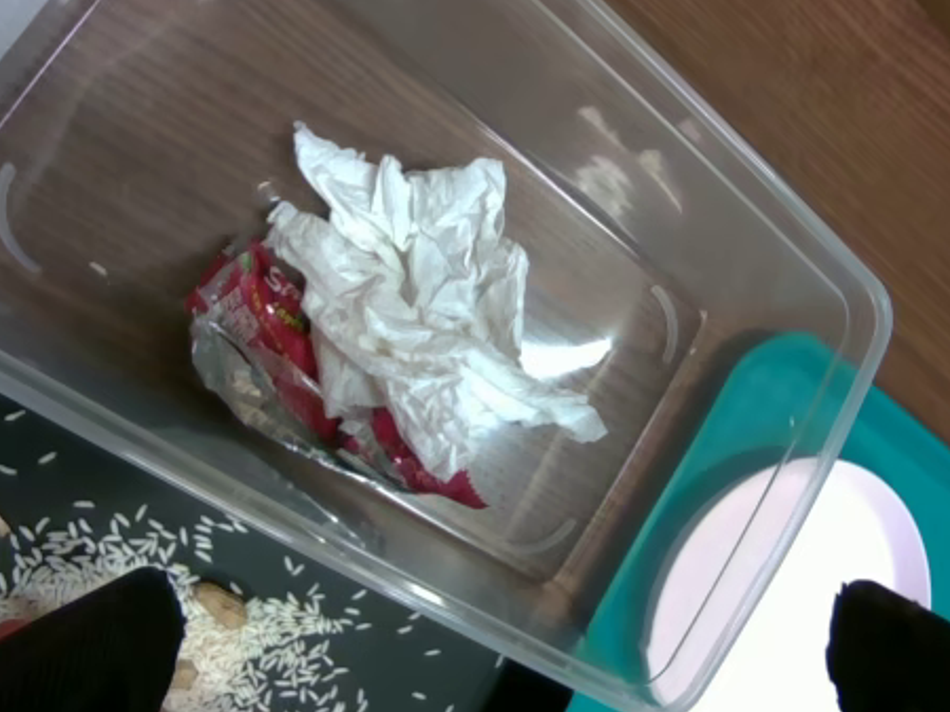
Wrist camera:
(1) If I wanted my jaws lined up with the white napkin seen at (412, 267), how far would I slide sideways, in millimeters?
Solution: It comes to 36 mm to the left.
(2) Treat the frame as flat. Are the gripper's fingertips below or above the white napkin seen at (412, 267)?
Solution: In the frame, the gripper's fingertips are below the white napkin seen at (412, 267).
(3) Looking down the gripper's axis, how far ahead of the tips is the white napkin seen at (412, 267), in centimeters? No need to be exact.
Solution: 19 cm or so.
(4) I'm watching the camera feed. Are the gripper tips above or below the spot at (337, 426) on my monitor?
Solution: The gripper tips appear below the spot at (337, 426) in the photo.
